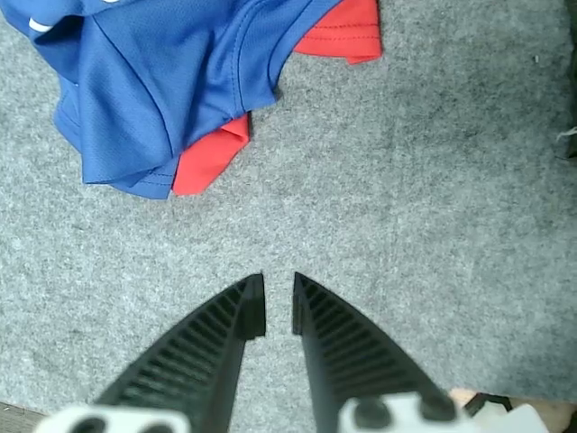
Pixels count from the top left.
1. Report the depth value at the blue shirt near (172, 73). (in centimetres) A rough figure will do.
22
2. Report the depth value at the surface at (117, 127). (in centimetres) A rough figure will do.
22
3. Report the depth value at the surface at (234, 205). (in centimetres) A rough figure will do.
27
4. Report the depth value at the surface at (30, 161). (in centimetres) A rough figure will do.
30
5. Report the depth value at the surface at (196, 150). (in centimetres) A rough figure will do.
25
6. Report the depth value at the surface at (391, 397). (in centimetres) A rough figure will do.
7
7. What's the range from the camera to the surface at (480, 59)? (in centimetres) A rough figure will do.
22
